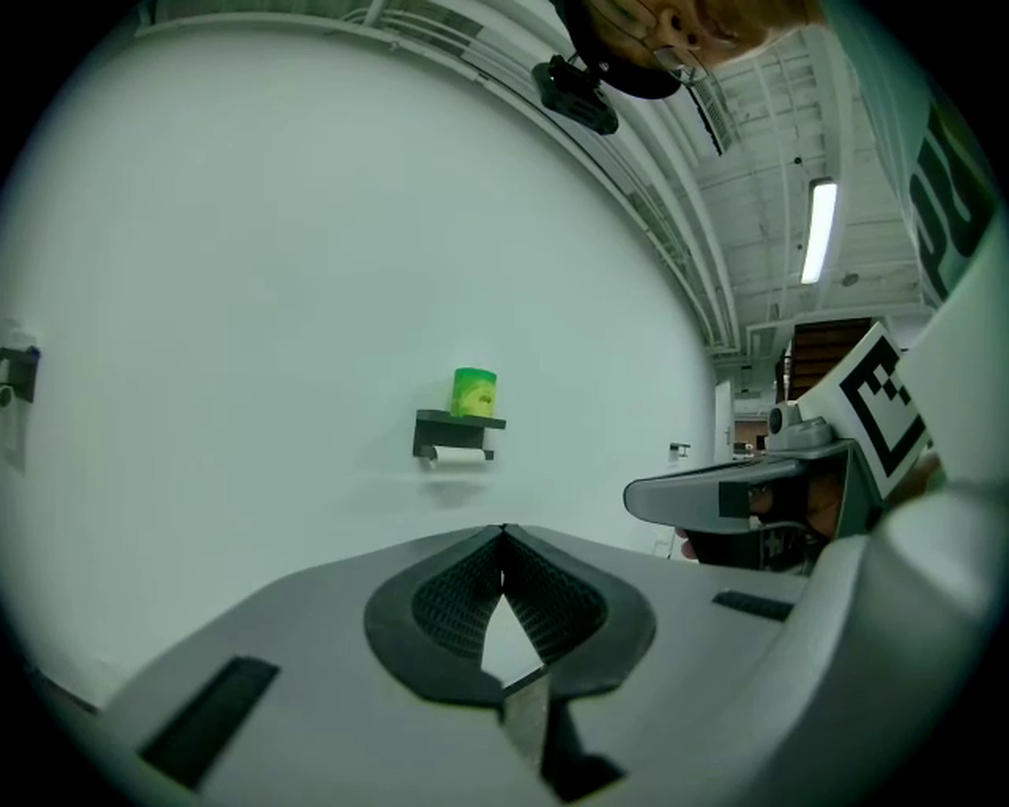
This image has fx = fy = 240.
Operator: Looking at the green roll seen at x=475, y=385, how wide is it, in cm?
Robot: 8.3 cm
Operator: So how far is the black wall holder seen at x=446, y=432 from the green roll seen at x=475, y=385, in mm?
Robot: 134 mm
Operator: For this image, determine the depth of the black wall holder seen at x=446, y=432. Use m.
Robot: 0.520 m
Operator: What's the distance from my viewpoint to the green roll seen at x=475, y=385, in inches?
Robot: 18.5 in
